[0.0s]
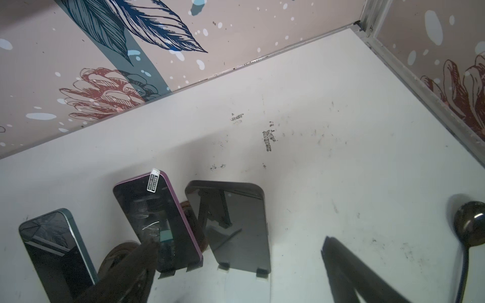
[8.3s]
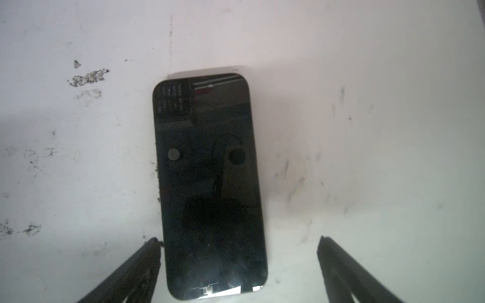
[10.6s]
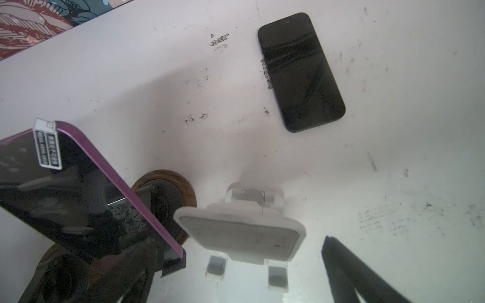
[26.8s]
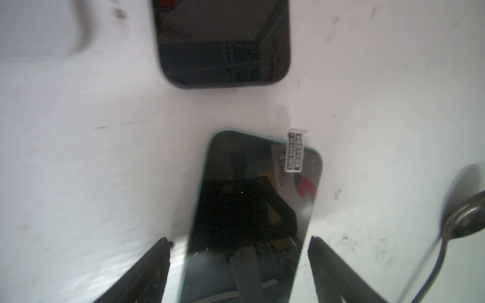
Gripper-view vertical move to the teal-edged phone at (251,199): Up
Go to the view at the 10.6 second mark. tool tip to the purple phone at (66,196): 117 millimeters
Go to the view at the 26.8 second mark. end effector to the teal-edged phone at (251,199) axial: 16 millimeters
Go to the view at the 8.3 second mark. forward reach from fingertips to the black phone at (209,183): 39 millimeters
